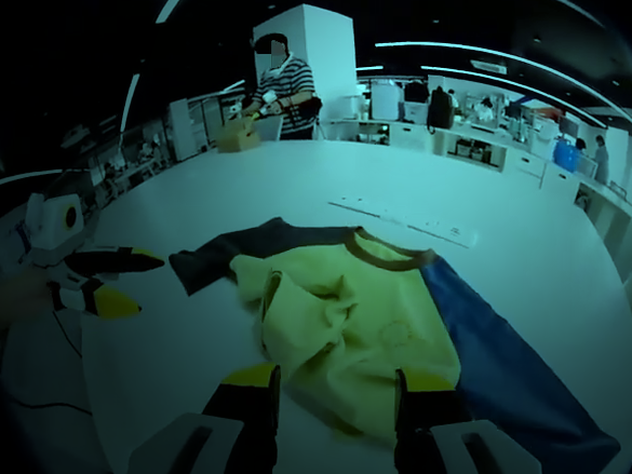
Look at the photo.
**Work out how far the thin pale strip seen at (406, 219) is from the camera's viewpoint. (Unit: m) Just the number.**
0.385

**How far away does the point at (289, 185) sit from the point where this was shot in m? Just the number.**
0.582

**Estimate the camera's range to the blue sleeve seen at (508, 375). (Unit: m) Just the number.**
0.127

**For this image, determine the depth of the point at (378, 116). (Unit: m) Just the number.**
2.135

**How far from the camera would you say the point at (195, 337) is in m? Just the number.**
0.227

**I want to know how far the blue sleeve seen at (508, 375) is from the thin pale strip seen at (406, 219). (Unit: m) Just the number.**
0.304

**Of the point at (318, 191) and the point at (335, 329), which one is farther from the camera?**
point at (318, 191)

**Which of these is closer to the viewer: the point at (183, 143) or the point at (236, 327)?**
point at (236, 327)

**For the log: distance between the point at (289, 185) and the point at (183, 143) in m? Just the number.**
5.619

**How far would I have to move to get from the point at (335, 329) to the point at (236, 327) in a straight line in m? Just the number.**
0.129

